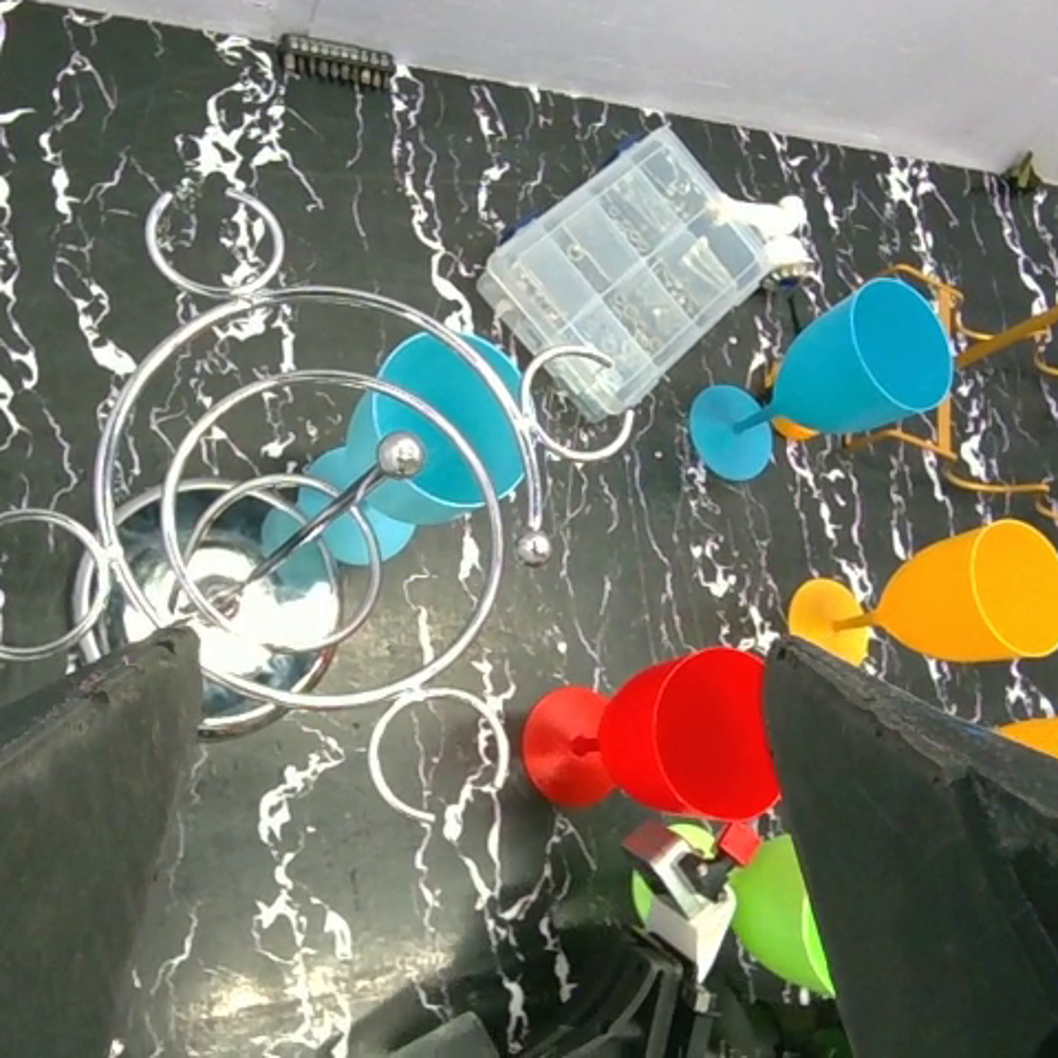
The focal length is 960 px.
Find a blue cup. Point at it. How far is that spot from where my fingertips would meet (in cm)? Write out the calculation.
Where the fingertips would meet: at (476, 652), depth: about 14.9 cm
Blue cup: at (882, 331), depth: about 59.9 cm
Forward = object depth - fingertip depth = 59.9 - 14.9 = 45.0 cm
Right of the fingertips: about 24.9 cm
Down from the fingertips: about -14.8 cm
Distance = sqrt(forward^2 + right^2 + down^2) = sqrt(45.0^2 + 24.9^2 + (-14.8)^2) = 53.5 cm
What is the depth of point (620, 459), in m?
0.67
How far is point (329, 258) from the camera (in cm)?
61.5
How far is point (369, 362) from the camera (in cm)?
61.0
